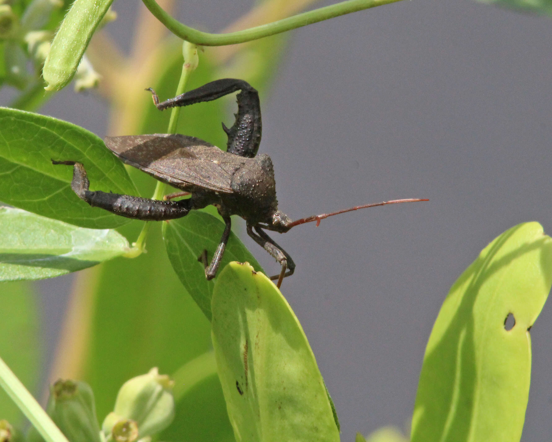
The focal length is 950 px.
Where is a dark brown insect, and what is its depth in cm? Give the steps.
Pixel: (207, 175)
Opposite edges: (52, 161), (425, 200)
Size in pixels = √((425 − 52)² + (200 − 161)²) = 375 px
Real size ≈ 5.2 cm
Distance from the camera = focal length × real size / size in pixels = 950 × 5.2 / 375 = 13.2 cm
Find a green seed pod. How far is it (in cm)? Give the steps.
Pixel: (143, 404)
Opposite edges: (103, 432), (173, 384)
Size in pixels = √((173 − 103)² + (432 − 384)²) = 85 px
Real size ≈ 1.0 cm
Distance from the camera = focal length × real size / size in pixels = 950 × 1.0 / 85 = 11.2 cm
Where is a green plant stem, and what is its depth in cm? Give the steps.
Pixel: (171, 129)
Opposite edges: (135, 257), (192, 44)
Size in pixels = √((192 − 135)² + (257 − 44)²) = 220 px
Real size ≈ 2.6 cm
Distance from the camera = focal length × real size / size in pixels = 950 × 2.6 / 220 = 11.2 cm
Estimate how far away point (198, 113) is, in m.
0.148
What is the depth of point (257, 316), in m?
0.097
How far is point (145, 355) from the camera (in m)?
0.152
